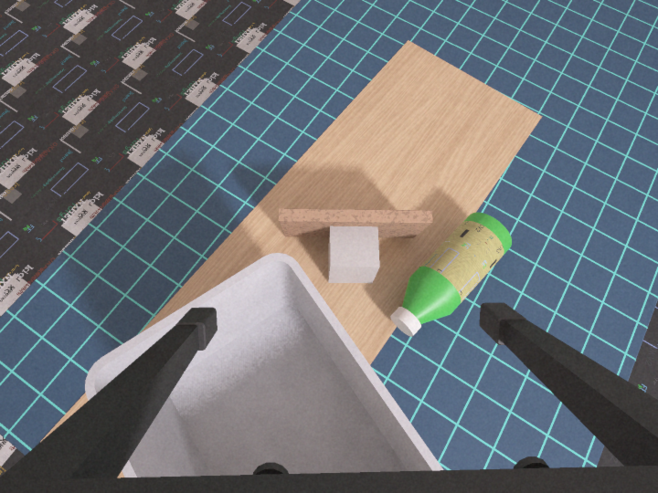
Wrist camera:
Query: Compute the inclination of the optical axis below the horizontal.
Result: 69 deg.
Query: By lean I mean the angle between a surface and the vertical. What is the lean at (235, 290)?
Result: 0 deg.
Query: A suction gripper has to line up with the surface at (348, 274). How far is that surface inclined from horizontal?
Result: 90 deg.
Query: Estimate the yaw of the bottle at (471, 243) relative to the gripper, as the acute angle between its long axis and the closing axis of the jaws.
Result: 44 deg.
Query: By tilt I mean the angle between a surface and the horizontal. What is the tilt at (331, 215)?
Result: 12 deg.
